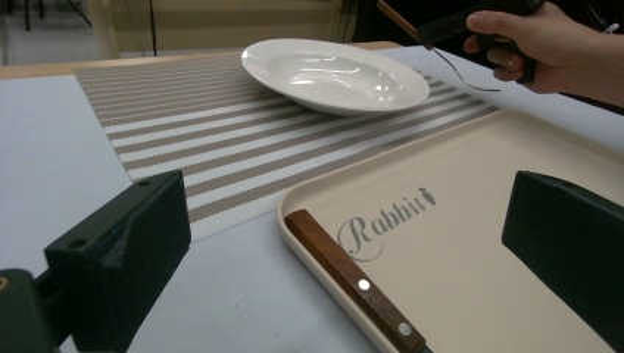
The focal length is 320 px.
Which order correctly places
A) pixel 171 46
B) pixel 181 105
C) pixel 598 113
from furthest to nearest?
pixel 171 46 → pixel 598 113 → pixel 181 105

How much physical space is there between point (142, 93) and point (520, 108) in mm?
490

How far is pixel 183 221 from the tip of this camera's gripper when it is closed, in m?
0.05

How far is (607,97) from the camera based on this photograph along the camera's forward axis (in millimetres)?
346

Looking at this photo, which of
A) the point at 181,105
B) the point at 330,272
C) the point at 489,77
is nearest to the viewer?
the point at 330,272

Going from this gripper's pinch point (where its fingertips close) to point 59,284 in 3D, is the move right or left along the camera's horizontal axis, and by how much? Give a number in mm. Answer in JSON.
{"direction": "left", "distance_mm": 54}

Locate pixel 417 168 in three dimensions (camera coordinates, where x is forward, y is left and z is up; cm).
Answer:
(28.0, -9.2, 0.7)

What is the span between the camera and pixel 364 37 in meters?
1.63

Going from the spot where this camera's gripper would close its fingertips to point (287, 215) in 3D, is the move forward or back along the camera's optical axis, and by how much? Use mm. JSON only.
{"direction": "forward", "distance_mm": 81}

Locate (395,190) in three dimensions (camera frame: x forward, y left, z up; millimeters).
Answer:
(250, -65, -11)

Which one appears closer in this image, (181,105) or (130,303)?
(130,303)

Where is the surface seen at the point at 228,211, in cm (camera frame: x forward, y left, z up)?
(20.9, 5.4, -2.2)

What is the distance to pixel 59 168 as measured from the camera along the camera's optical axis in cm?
21.7

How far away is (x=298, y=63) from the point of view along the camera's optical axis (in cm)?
41.0

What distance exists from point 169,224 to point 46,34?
3.17m

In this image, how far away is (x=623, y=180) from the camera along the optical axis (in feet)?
1.03

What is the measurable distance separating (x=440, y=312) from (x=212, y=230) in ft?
0.45

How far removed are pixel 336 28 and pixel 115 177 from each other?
1.94m

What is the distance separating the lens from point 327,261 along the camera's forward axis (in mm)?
171

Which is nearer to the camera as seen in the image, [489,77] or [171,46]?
[489,77]

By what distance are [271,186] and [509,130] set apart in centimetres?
30.8

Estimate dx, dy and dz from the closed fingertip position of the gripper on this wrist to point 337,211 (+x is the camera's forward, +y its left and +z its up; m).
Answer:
(0.110, -0.008, -0.022)

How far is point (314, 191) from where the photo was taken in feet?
0.75

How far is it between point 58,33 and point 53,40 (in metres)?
0.20

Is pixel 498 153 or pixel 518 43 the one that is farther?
pixel 518 43

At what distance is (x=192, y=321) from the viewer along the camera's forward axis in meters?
0.15

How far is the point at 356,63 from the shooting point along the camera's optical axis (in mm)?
428
